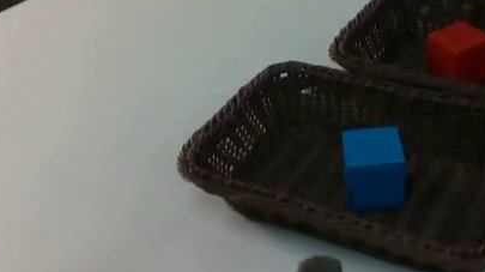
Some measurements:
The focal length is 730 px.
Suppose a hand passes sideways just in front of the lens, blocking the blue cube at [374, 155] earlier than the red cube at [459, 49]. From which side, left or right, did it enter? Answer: Left
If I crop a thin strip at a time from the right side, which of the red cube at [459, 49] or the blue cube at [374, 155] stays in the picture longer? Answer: The blue cube
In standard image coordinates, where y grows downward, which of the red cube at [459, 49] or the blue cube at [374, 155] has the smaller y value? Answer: The red cube
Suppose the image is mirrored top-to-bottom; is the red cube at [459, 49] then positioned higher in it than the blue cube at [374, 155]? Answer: No
